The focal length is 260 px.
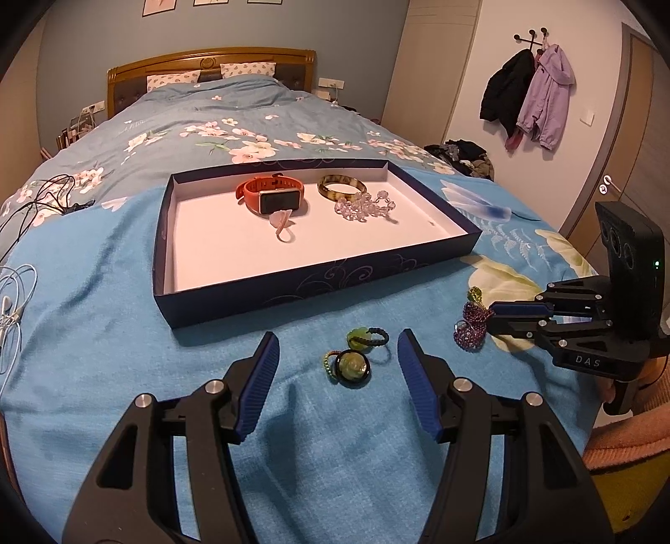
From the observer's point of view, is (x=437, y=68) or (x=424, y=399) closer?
(x=424, y=399)

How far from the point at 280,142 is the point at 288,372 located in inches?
25.68

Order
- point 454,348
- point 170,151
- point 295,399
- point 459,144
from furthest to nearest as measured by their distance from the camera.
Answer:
point 459,144 → point 170,151 → point 454,348 → point 295,399

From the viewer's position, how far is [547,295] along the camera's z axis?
0.171 meters

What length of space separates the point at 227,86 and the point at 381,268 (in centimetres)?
187.6

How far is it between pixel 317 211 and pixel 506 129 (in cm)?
161.2

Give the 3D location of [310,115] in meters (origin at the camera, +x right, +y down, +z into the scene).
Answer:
(-0.130, -0.741, 1.077)

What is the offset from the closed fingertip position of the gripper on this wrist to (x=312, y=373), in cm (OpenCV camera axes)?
(-1.4, 2.5, 0.9)

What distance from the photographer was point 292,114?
3.422ft

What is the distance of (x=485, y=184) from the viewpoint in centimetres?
49.4

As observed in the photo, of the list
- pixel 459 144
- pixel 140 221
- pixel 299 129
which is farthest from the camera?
pixel 459 144

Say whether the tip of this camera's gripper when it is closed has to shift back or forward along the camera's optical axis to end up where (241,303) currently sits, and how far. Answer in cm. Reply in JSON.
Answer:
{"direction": "forward", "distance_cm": 2.2}

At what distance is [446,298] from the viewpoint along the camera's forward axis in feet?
0.677

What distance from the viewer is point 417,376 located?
0.294ft

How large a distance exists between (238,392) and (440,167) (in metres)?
0.912

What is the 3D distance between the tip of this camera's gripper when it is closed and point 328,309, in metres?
0.048

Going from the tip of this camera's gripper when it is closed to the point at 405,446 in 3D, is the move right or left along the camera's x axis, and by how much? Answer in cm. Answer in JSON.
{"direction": "right", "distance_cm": 3.7}

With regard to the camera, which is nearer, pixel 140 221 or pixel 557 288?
pixel 557 288

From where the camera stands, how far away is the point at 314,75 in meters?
1.840

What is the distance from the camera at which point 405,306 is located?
0.192 m

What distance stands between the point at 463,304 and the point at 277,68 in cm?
219.9

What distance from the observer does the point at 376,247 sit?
239 mm

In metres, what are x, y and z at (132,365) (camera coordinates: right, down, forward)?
(-0.125, 0.058, 0.111)

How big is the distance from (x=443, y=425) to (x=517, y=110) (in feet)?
5.775

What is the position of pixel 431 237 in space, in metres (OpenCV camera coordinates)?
(0.103, -0.037, 0.273)

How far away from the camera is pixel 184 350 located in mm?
130

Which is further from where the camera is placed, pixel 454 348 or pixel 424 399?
pixel 454 348
